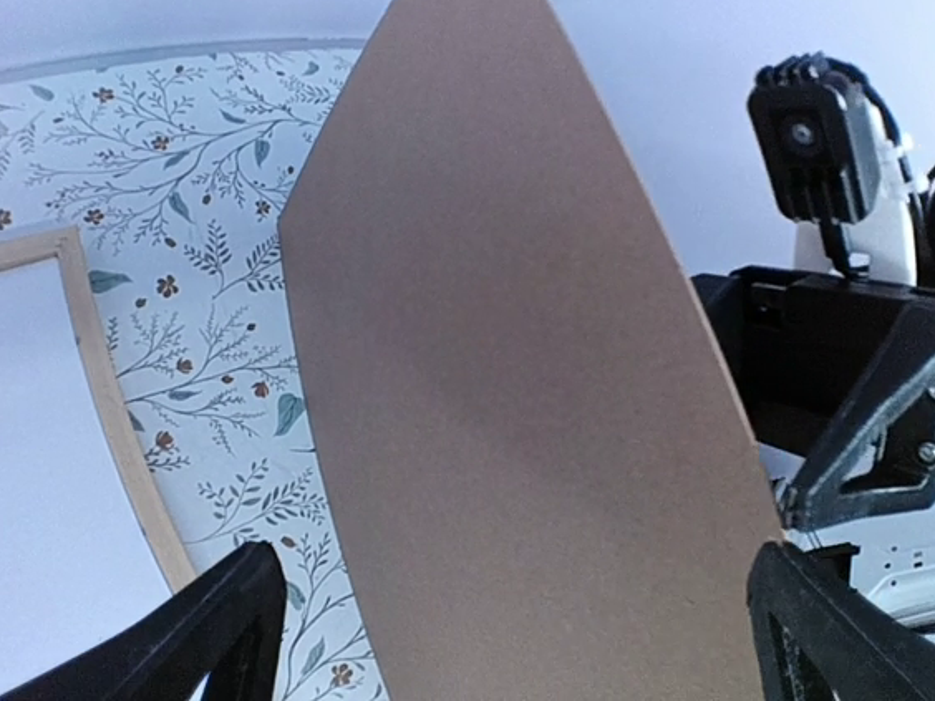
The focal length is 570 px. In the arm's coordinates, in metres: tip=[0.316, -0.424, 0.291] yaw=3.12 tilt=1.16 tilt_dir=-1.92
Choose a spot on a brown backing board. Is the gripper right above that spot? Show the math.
Brown backing board: at (547, 484)
Going straight down, the gripper lands at: (242, 595)
Gap right in the image ~ 0.055 m
Gap up in the image ~ 0.041 m
Image right, in the arm's axes = (cos(yaw), sin(yaw)) = (cos(3.12), sin(3.12)) = (-1.000, 0.022)
Image up, in the arm's axes = (-sin(yaw), cos(yaw)) = (-0.022, -1.000)
Move = gap right * image right + gap up * image up = 0.055 * (-1.000, 0.022) + 0.041 * (-0.022, -1.000) = (-0.056, -0.040) m
Target = tip + move = (0.316, -0.424) + (-0.056, -0.040) = (0.260, -0.464) m
Length of the move = sqrt((-0.056)**2 + (-0.040)**2) = 0.069 m
Lined up (within 0.02 m)? 0.069 >= 0.02, so no
